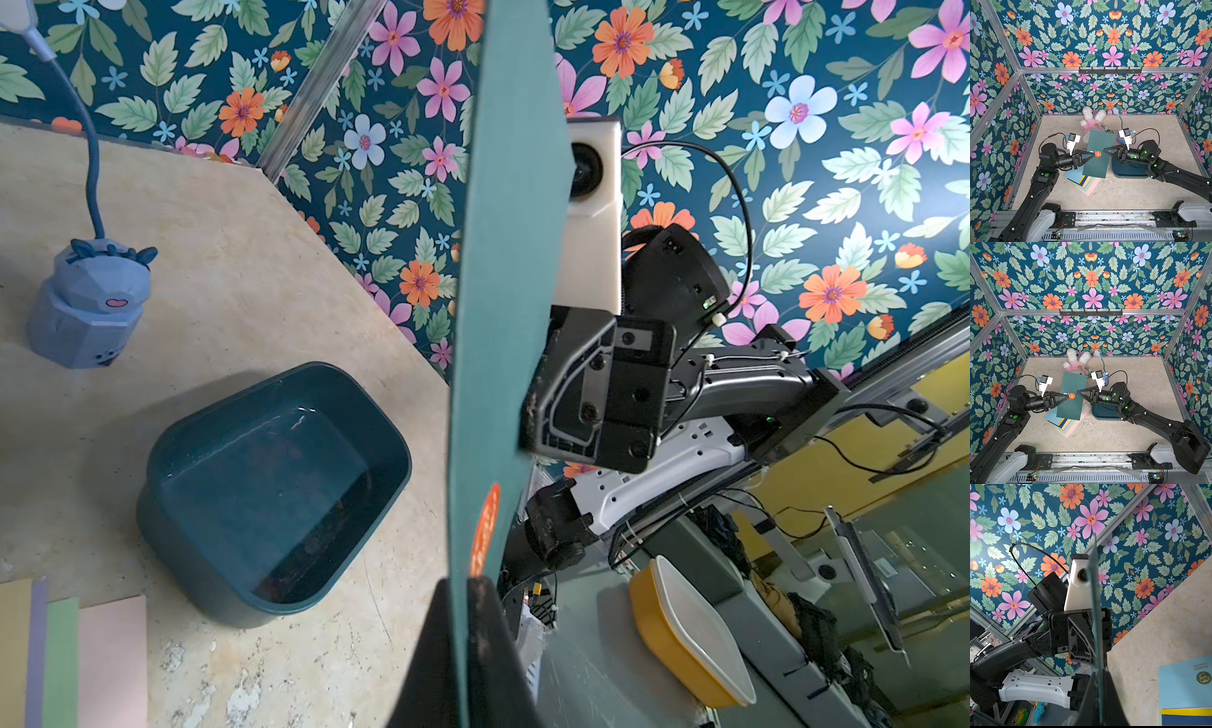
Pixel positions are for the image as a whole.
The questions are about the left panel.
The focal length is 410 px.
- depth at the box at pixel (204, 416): 32.1 centimeters
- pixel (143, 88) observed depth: 53.8 centimeters
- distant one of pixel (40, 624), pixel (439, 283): pixel (439, 283)
